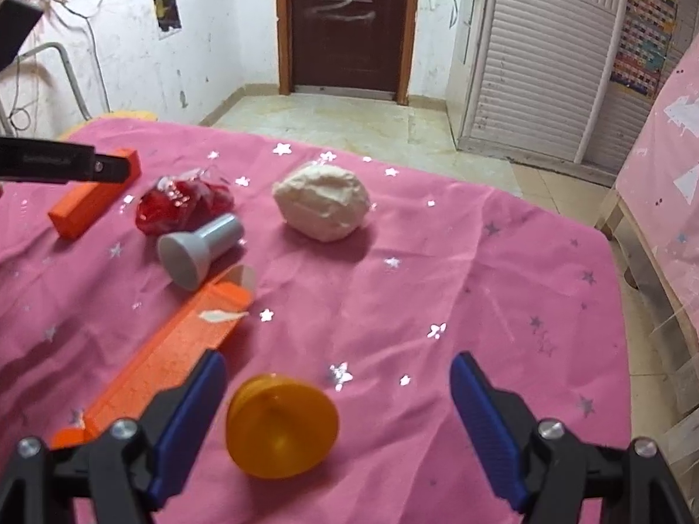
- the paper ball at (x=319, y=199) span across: 5 centimetres.
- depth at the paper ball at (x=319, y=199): 20 centimetres.
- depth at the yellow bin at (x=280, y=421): 11 centimetres.
